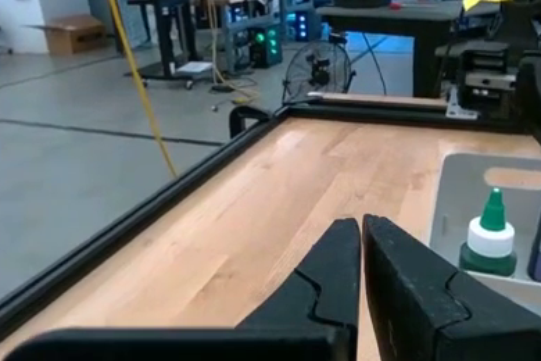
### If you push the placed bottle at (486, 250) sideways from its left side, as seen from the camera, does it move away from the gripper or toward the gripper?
Away from the gripper

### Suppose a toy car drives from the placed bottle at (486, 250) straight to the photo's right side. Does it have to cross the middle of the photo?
No

